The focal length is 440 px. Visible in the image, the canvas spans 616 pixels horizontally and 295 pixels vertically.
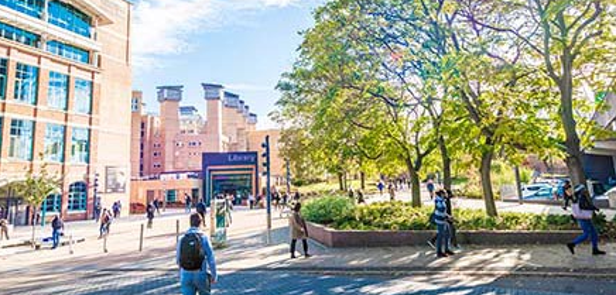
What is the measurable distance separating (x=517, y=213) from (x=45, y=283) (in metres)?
15.0

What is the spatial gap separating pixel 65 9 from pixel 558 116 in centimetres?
3981

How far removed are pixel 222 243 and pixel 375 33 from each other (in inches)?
411

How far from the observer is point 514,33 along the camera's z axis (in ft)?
49.6

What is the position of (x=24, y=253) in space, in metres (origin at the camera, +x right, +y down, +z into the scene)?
(-12.95, 4.79, 19.87)

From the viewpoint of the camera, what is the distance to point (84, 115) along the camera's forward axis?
3795cm

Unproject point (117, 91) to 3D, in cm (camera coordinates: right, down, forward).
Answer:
(-2076, -621, 4673)

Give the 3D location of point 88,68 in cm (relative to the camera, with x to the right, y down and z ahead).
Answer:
(-2000, -722, 3862)

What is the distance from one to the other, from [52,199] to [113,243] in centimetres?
1698

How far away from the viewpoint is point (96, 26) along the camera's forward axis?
140 feet

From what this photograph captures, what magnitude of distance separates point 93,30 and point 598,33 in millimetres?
41373

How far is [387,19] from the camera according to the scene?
56.6 ft

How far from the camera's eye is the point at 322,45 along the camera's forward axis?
18418 mm

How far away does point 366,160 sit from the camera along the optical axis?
85.5ft

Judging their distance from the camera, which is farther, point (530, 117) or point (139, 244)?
point (139, 244)

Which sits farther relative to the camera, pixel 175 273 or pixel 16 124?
pixel 16 124

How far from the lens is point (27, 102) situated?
32831 mm

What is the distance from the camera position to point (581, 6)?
13.9 m

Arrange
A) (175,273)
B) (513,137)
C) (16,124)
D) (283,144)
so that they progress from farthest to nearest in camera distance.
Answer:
(283,144), (16,124), (513,137), (175,273)

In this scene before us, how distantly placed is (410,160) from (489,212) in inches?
311

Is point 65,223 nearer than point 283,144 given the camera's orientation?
Yes

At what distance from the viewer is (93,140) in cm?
3863

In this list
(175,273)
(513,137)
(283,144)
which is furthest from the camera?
(283,144)
